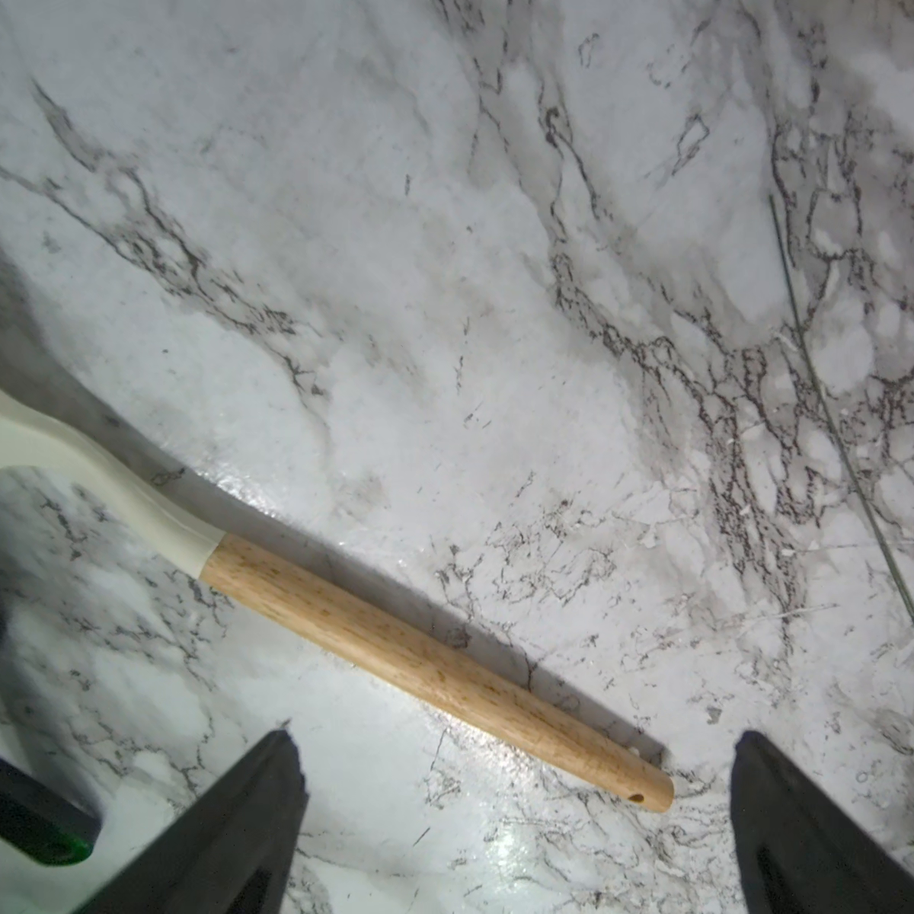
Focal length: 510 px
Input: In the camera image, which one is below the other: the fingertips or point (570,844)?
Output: Point (570,844).
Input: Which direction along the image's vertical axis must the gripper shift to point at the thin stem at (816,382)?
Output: Up.
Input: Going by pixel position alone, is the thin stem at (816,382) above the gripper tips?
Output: Yes.
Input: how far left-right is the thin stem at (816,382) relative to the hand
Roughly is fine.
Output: Right by 10 centimetres.
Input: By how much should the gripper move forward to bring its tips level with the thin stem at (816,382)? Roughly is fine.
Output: 10 centimetres.
